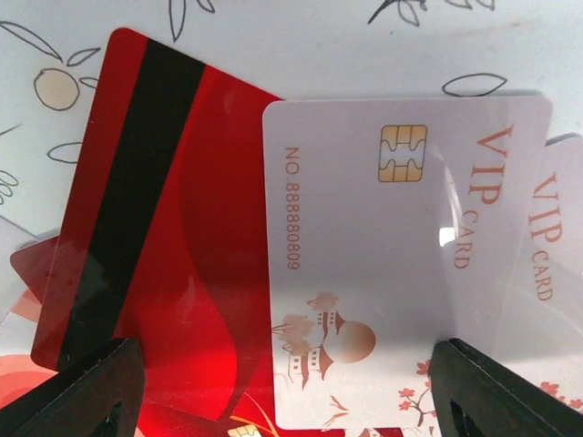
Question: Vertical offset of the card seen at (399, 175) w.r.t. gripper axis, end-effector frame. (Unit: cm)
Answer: up by 4.6 cm

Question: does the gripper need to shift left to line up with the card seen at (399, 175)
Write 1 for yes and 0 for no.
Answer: 0

